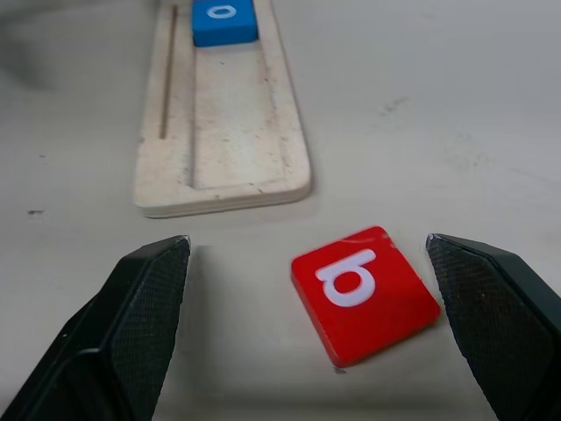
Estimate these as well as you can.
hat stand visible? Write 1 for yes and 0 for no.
0
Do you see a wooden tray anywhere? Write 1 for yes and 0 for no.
1
